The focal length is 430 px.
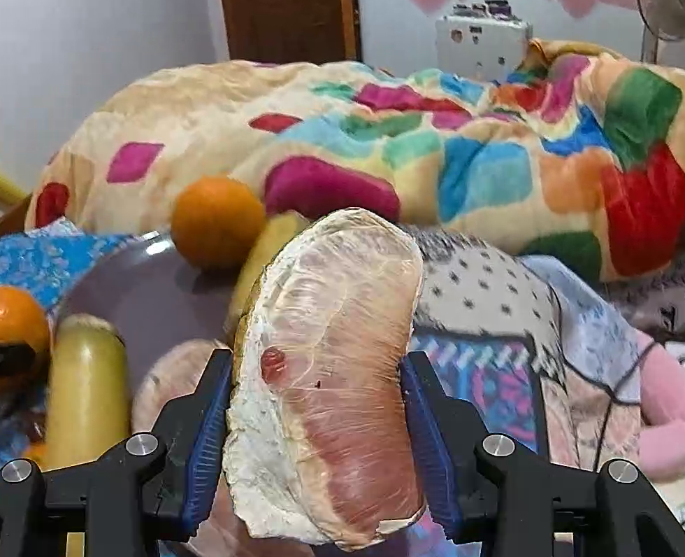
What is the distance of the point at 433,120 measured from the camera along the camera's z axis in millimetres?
631

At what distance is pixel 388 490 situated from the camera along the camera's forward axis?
0.302 ft

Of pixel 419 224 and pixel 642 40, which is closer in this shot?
pixel 419 224

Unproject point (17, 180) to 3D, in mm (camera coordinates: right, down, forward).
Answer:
(-1144, -335, 1187)

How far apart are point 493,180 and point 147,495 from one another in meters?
0.50

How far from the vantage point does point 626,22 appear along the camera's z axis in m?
1.43

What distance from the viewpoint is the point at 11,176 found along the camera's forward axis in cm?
115.6

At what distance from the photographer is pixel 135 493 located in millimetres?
60

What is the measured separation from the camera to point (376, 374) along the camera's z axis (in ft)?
0.35

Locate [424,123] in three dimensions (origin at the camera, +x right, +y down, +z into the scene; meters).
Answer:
(0.127, -0.234, 0.622)

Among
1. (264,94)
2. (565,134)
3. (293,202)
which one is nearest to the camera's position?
(293,202)

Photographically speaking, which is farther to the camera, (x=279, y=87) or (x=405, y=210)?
(x=279, y=87)

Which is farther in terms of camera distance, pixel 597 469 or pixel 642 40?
pixel 642 40

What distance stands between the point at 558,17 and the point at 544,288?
1912mm

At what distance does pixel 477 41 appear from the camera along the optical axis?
140.4 centimetres

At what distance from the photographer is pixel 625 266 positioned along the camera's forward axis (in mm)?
429

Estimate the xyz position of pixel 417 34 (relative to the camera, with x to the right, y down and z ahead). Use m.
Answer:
(0.363, -1.115, 1.752)

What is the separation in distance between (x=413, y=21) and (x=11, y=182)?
1807mm

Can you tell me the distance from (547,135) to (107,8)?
1.89 metres

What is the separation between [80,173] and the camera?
64.2 cm

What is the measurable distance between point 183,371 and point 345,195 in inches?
12.87

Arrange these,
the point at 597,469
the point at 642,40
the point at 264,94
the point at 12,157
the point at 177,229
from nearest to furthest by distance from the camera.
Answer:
1. the point at 177,229
2. the point at 597,469
3. the point at 264,94
4. the point at 12,157
5. the point at 642,40

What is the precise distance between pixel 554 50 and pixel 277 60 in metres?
2.10
